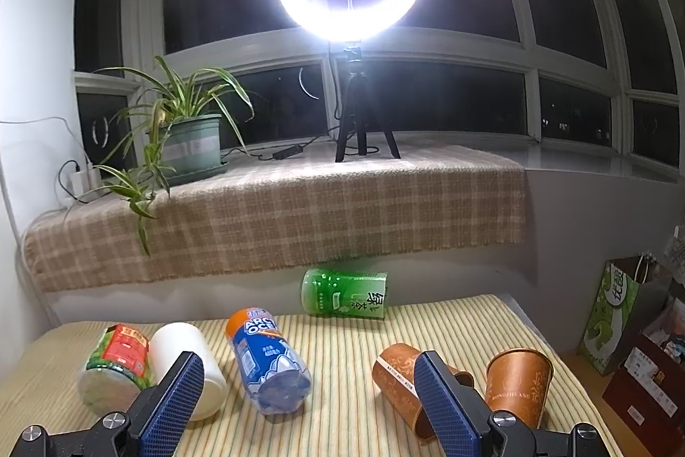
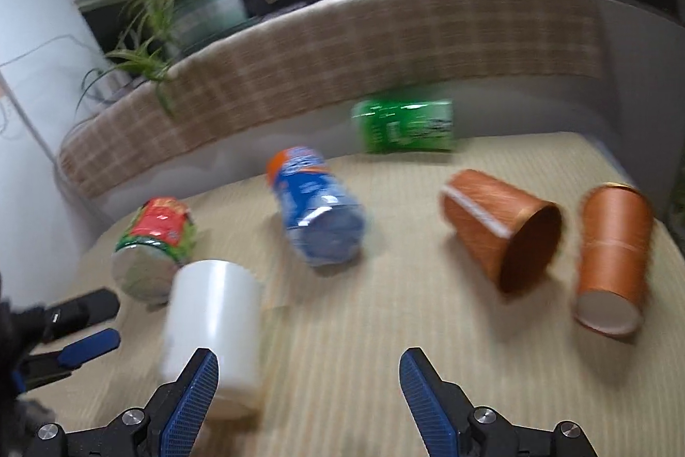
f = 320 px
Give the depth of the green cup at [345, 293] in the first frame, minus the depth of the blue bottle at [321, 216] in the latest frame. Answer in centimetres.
18.9 cm

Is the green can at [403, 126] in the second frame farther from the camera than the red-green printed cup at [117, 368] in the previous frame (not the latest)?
yes

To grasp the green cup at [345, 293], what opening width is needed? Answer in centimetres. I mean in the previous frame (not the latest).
6.3 cm

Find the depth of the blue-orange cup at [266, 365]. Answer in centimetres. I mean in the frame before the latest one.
28.4 cm

